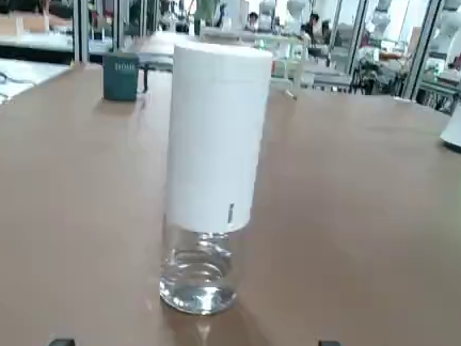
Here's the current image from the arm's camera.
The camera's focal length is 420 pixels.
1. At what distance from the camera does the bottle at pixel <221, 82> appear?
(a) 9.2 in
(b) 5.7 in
a
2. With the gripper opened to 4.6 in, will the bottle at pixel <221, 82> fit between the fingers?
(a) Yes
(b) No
a
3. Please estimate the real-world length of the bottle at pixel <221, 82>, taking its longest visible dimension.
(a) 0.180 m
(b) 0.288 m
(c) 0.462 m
a
